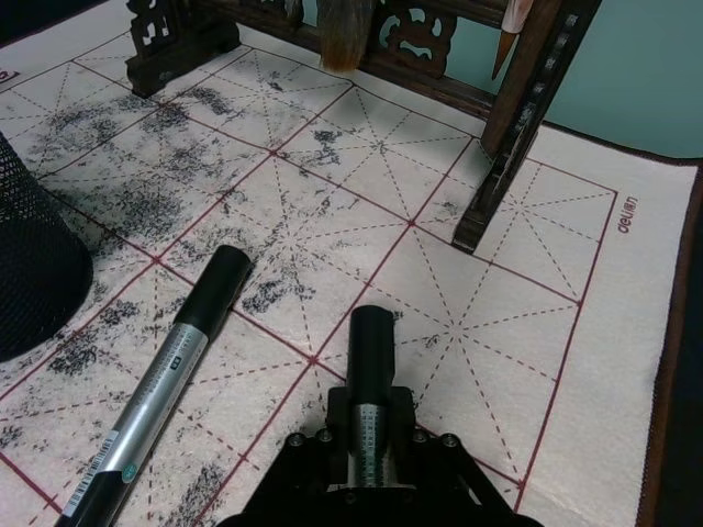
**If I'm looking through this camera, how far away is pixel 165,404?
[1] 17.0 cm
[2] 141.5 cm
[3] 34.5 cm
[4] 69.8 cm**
[1] 17.0 cm

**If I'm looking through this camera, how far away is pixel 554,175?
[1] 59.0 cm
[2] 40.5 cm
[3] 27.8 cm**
[3] 27.8 cm

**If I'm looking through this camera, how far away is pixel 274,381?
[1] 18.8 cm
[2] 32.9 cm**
[1] 18.8 cm

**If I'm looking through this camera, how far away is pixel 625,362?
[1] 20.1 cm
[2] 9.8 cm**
[1] 20.1 cm

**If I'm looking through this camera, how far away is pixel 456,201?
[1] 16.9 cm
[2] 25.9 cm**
[2] 25.9 cm

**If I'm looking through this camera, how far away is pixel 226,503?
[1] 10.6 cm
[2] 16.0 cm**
[2] 16.0 cm

